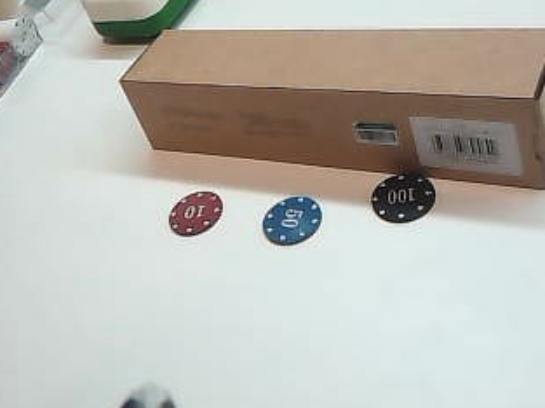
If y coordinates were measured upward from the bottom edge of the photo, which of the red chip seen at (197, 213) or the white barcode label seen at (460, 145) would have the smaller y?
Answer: The red chip.
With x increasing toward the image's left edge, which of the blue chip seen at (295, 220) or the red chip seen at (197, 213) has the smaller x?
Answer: The blue chip.
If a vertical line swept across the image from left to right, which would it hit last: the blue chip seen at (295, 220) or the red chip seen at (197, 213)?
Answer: The blue chip.
